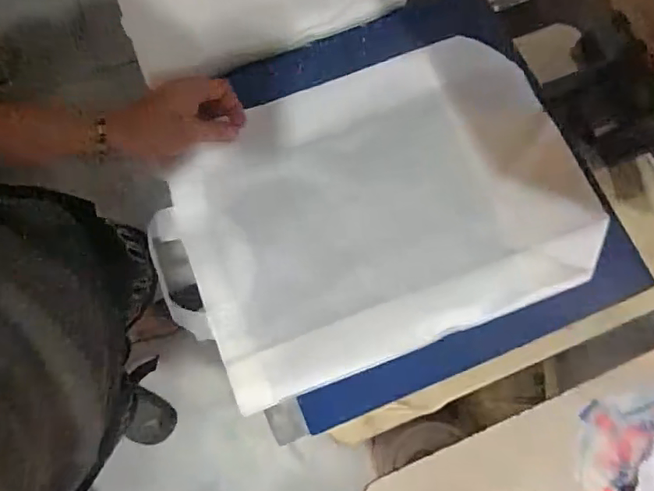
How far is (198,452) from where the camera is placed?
1.283 m

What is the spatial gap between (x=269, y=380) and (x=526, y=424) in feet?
1.077

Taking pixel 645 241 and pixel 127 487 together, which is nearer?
pixel 645 241

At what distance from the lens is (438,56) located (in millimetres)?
590

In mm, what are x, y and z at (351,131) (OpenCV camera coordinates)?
(25, -123, 568)

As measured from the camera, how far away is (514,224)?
1.885 feet

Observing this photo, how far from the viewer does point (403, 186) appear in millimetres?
570

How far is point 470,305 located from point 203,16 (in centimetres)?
50.3

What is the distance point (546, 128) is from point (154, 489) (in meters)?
1.152

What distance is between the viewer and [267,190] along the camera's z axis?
55.0 cm

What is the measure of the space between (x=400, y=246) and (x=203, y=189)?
210 mm

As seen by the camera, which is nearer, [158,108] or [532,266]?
[158,108]

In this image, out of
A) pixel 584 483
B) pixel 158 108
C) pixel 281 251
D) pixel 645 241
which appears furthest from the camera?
pixel 645 241

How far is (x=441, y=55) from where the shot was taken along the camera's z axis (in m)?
0.590

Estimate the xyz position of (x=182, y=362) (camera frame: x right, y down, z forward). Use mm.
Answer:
(-360, 289, 1304)

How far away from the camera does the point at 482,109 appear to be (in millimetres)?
595

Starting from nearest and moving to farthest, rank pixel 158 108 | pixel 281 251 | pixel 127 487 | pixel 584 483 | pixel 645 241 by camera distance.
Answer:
1. pixel 158 108
2. pixel 281 251
3. pixel 584 483
4. pixel 645 241
5. pixel 127 487

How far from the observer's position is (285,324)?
0.534 metres

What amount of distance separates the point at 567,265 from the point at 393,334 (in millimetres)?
189

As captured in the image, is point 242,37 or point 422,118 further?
point 242,37

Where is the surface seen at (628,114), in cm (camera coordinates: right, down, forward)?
(35.7, -15.9, 67.3)

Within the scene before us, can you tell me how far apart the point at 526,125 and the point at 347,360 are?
0.318 m

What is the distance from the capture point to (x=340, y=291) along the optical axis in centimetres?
54.6
